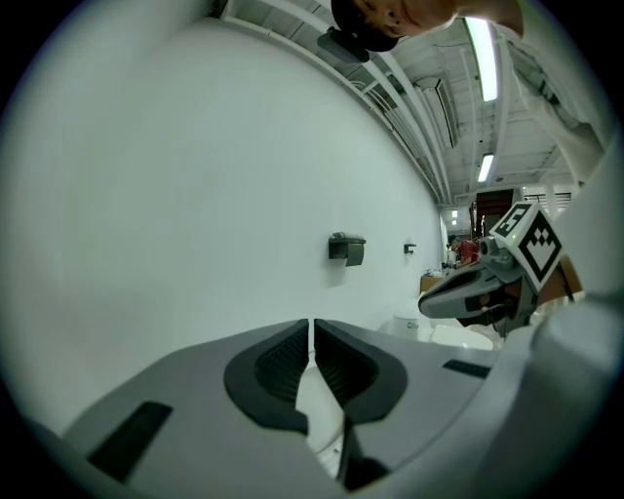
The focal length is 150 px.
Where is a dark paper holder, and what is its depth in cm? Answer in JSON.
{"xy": [348, 248], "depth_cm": 63.6}
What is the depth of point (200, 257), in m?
0.378
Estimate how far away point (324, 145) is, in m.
0.709
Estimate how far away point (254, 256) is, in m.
0.486
